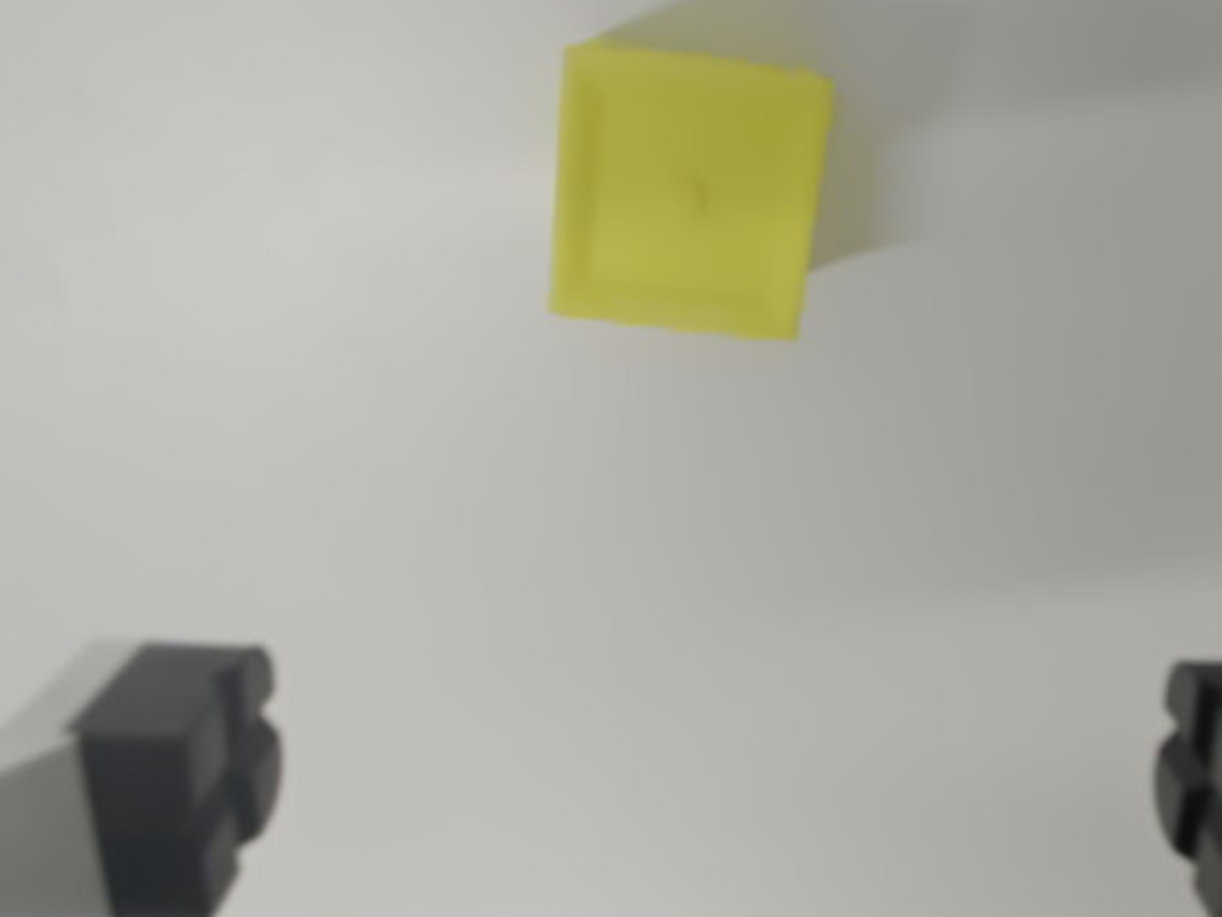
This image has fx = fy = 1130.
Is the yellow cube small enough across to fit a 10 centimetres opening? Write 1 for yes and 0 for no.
1
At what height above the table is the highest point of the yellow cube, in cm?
5.4
